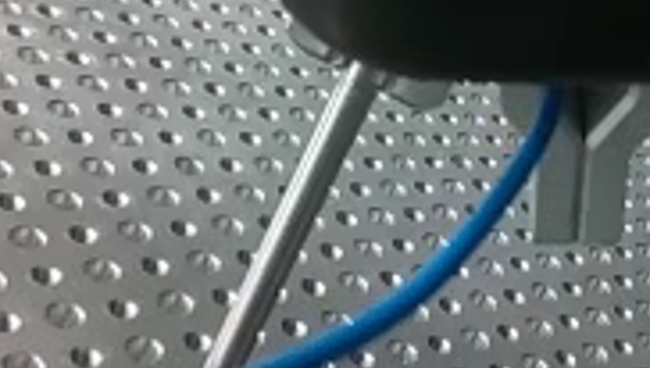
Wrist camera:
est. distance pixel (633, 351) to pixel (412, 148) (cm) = 11.2
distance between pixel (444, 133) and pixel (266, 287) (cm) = 20.8
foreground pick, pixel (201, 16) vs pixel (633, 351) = pixel (633, 351)
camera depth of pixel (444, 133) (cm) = 42.2
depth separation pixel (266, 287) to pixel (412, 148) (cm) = 17.5
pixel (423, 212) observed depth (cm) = 36.9
